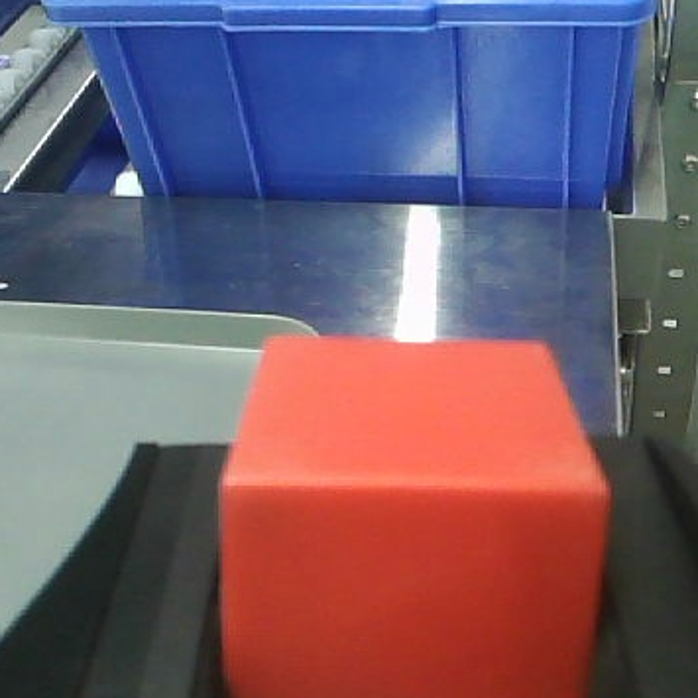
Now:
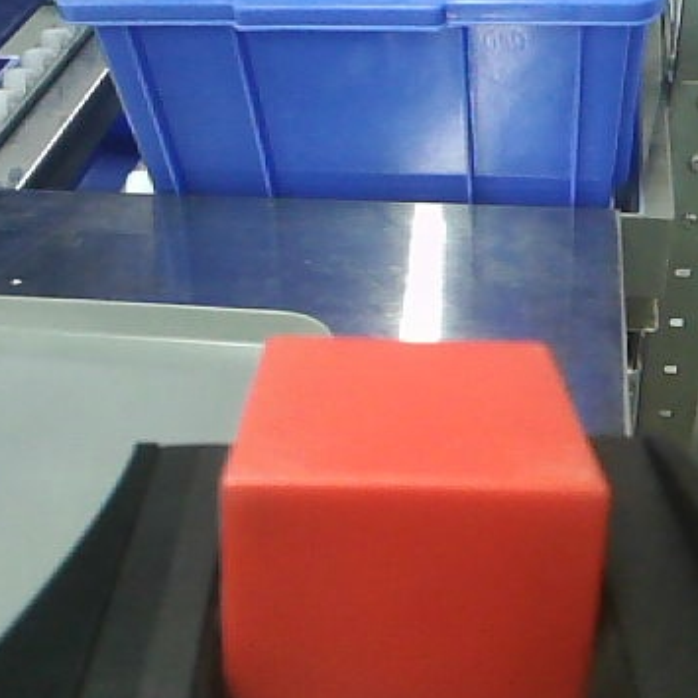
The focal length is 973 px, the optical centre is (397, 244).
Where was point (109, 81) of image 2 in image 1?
[97, 82]
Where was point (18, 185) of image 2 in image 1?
[6, 188]
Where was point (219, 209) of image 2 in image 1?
[209, 211]
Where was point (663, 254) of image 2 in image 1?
[656, 255]
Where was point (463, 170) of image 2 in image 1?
[453, 171]
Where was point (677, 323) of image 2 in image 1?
[670, 324]
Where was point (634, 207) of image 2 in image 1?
[626, 208]
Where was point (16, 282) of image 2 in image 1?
[4, 286]
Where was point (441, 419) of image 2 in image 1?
moved
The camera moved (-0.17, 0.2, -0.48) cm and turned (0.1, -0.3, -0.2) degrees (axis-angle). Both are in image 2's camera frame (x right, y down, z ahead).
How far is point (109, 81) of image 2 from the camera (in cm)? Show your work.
Match in image 1: (97, 82)
Lens distortion: small
Corrected for the turn = (97, 82) rotated by (-0.1, 0.3, 0.2) degrees = (103, 83)
Parallax in x = 103 − 109 = -6 px, too small to triangulate
Depth ≈ 80.3 cm
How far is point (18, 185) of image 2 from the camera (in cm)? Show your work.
Match in image 1: (6, 188)
Lens distortion: small
Corrected for the turn = (6, 188) rotated by (-0.1, 0.3, 0.2) degrees = (12, 188)
Parallax in x = 12 − 18 = -6 px, too small to triangulate
Depth ≈ 69.0 cm
